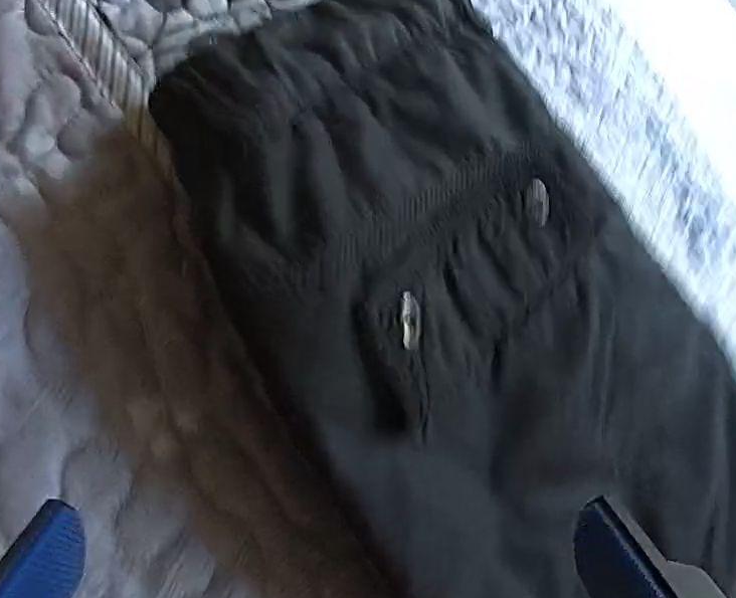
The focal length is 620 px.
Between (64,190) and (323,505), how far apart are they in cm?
13.1

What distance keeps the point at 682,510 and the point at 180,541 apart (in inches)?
8.51

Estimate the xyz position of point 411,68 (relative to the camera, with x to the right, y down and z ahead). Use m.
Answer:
(0.017, -0.085, 0.217)

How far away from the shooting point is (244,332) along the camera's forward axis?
16.0 centimetres

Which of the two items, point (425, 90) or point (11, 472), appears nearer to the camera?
point (11, 472)

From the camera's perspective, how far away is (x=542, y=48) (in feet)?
1.406

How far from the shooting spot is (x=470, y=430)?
0.198 m

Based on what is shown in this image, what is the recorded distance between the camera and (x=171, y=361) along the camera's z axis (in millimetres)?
179

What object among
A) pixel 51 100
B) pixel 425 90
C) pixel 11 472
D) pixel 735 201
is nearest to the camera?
pixel 11 472

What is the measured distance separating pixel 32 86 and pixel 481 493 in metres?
0.206

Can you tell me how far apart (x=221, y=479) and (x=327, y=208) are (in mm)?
86

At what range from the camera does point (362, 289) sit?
171 millimetres

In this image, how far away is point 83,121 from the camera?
187 millimetres

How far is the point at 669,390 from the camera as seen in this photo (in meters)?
0.262

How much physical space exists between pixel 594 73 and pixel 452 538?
43.0cm

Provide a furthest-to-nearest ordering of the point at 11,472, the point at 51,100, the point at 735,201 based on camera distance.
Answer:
the point at 735,201 → the point at 51,100 → the point at 11,472

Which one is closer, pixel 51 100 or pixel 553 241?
pixel 51 100

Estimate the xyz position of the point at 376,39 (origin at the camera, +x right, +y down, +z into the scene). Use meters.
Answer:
(0.004, -0.095, 0.211)

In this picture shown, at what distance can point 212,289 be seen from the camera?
0.645ft

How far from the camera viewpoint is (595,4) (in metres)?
0.580

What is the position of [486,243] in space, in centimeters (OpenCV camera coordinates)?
(4.1, -1.9, 21.2)

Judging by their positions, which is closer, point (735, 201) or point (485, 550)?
point (485, 550)

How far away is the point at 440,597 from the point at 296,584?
1.78 inches
